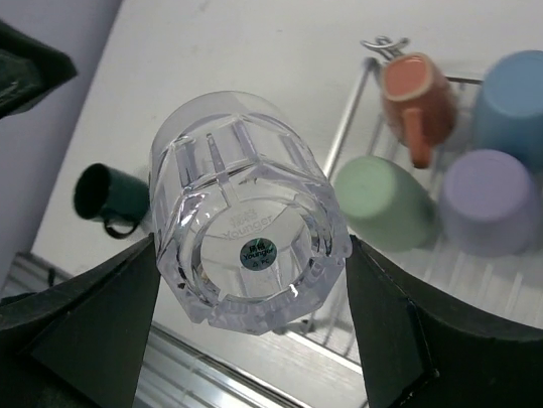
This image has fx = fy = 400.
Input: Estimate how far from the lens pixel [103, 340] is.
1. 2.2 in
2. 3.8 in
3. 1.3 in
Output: 2.
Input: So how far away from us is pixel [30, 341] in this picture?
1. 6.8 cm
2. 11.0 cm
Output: 1.
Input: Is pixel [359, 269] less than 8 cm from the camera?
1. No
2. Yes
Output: 1.
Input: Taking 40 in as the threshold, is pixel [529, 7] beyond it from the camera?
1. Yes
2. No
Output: 2.
